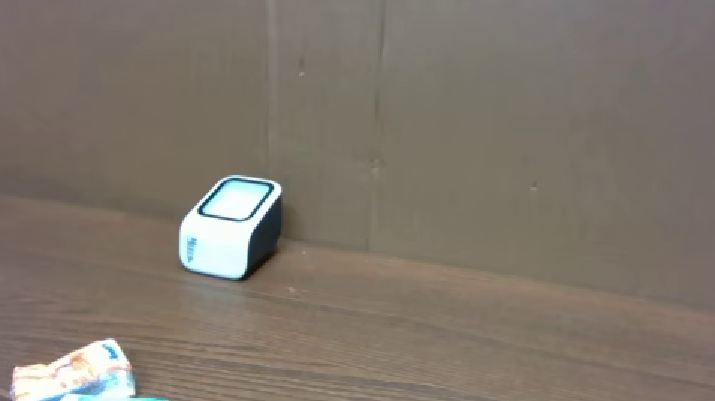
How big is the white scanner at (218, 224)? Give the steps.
Physical size ≈ 11.4 cm
Opposite edges: (184, 220), (280, 233)
Size in the image = √((280 − 184)² + (233 − 220)²) = 97 px
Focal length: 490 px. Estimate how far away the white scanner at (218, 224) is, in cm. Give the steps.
Distance = focal length × physical size / size in the image = 490 × 11.4 / 97 = 57.6 cm
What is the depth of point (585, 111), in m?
0.52
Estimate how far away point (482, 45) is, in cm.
52.1
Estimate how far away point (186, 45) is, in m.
0.62
